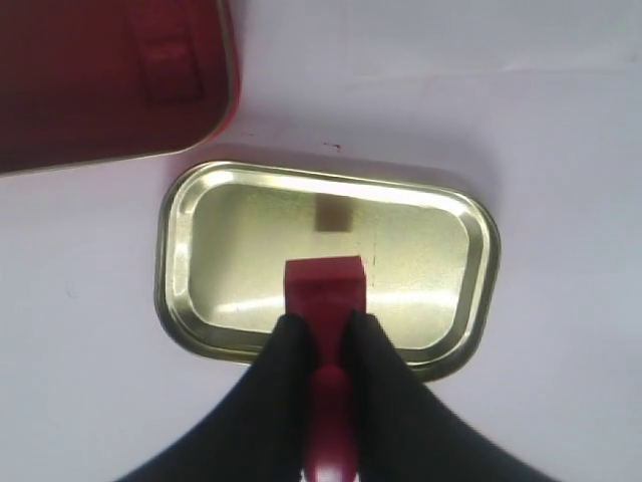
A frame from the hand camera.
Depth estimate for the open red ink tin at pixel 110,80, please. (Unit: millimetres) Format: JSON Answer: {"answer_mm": 180}
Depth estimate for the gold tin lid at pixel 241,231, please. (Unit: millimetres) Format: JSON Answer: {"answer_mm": 203}
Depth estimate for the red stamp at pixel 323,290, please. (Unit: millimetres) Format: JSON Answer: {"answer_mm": 117}
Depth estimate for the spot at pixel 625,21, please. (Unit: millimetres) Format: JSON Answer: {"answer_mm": 179}
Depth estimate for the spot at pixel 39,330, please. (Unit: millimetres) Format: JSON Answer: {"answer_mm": 220}
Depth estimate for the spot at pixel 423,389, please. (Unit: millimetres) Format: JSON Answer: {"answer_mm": 84}
